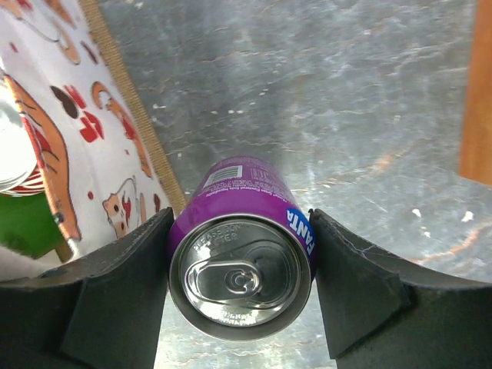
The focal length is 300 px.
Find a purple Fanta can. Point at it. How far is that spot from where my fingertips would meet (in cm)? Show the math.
Where the fingertips would meet: at (242, 219), depth: about 14.9 cm
Purple Fanta can: at (241, 238), depth: about 11.2 cm
Forward = object depth - fingertip depth = 11.2 - 14.9 = -3.7 cm
Right of the fingertips: about 0.0 cm
Down from the fingertips: about 0.3 cm
Total distance = sqrt(forward^2 + right^2 + down^2) = sqrt((-3.7)^2 + 0.0^2 + 0.3^2) = 3.7 cm
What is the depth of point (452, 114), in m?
0.246
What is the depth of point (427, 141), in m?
0.250
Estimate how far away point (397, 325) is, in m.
0.064
